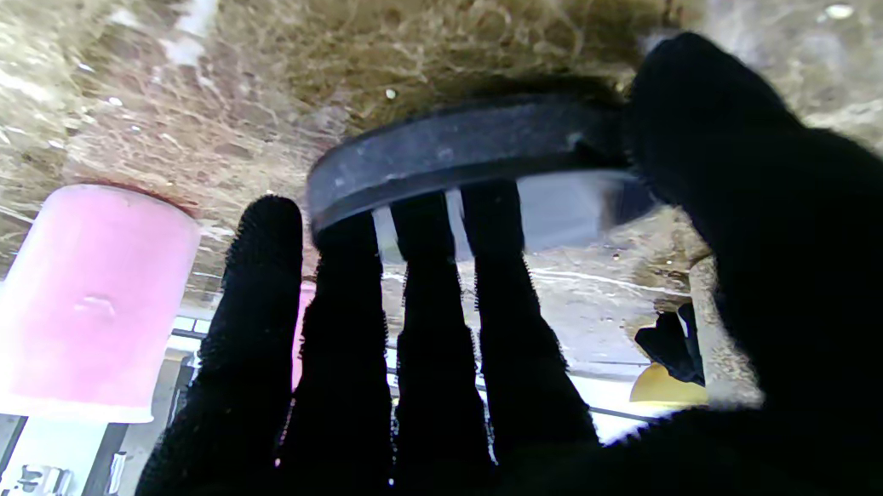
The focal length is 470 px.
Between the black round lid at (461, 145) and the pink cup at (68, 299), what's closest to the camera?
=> The black round lid.
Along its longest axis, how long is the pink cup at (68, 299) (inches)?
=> Around 3.1in.
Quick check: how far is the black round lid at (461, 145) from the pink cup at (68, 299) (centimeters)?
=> Around 15.4cm.
